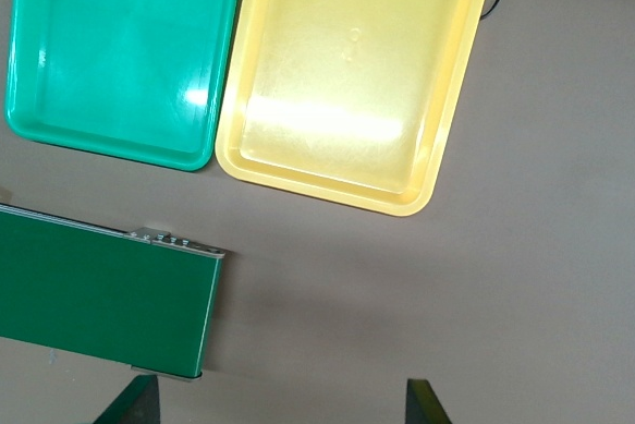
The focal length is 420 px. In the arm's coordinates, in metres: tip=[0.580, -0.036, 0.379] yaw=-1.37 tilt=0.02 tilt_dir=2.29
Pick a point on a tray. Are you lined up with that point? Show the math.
Tray: pixel (349, 59)
Where the gripper would land: (308, 244)
Offset right in the image ≈ 0.052 m
Offset up in the image ≈ 0.226 m
Image right, in the arm's axes = (cos(yaw), sin(yaw)) = (cos(-1.37), sin(-1.37)) = (0.199, -0.980)
Image up, in the arm's axes = (-sin(yaw), cos(yaw)) = (0.980, 0.199)
Move = offset right × image right + offset up × image up = 0.052 × (0.199, -0.980) + 0.226 × (0.980, 0.199) = (0.232, -0.006) m
Goal = tip + move = (0.580, -0.036) + (0.232, -0.006) = (0.812, -0.042) m
Length of the move = √(0.232² + (-0.006)²) = 0.232 m
Lined up (within 0.02 m)? 0.232 ≥ 0.02, so no
